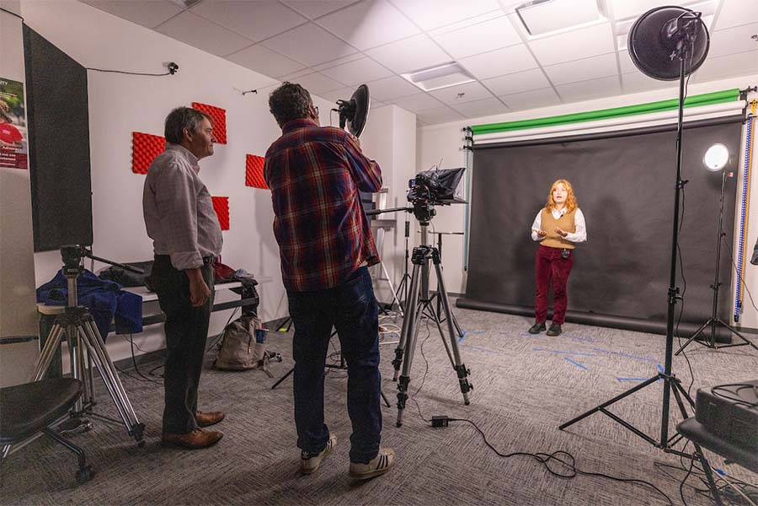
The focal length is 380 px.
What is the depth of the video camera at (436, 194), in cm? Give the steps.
Opposite edges: (407, 200), (464, 201)
True size ≈ 30.3 cm
Size in pixels = √((464 − 407)² + (201 − 200)²) = 57 px
Distance from the camera = focal length × true size / size in pixels = 380 × 30.3 / 57 = 202.0 cm
